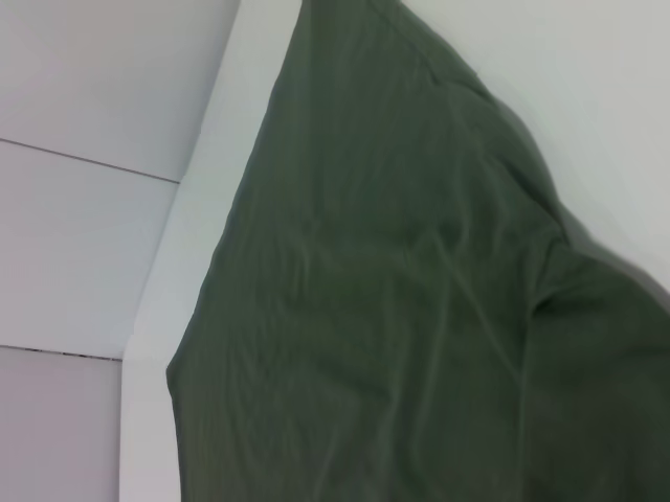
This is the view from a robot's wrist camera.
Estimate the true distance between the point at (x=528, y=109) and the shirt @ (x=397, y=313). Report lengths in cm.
~12.5 centimetres.

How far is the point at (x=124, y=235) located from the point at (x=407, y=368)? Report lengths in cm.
~81.9 centimetres.

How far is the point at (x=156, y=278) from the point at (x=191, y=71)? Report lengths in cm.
~34.7 centimetres.

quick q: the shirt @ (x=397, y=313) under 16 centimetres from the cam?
Nope.

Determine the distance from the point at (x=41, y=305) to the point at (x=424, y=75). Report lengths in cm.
~93.5 centimetres.

